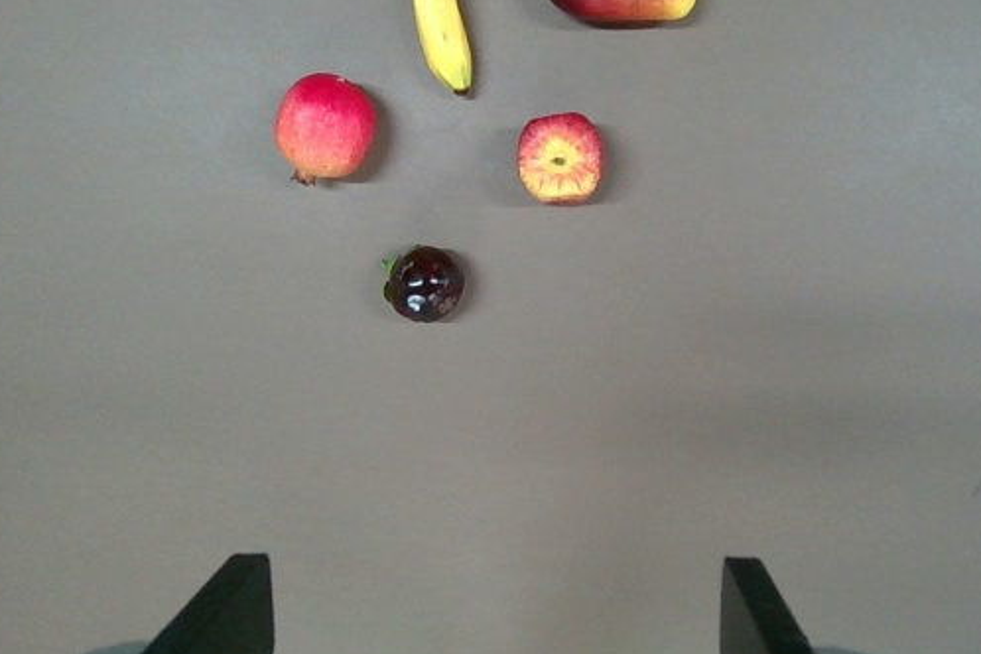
Prompt: What is the up/down distance the TCP must travel in the tool frame to align with the small dark fruit in m? Leave out the unit. Count up as positive.
Response: 0.047

Prompt: teleop check: sideways distance from claw to the small dark fruit in m? Leave out the unit. Use signs: + is right.
Response: -0.082

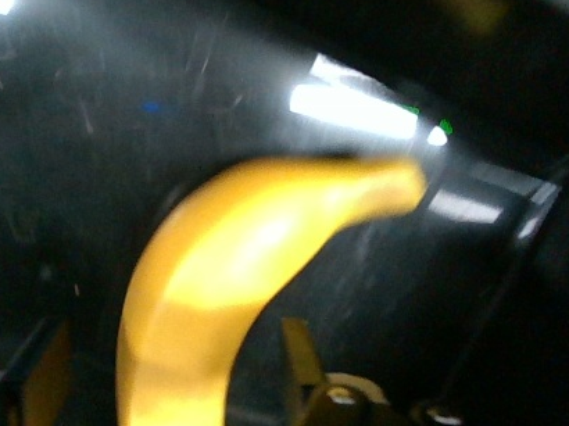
Prompt: What is the up/down distance the TCP must travel in the tool frame to align with the banana in m? Leave out the unit. Use signs: + is up.
Response: 0.047

Prompt: teleop check: sideways distance from claw to the banana in m? Leave out the unit. Count right as positive.
Response: 0.019

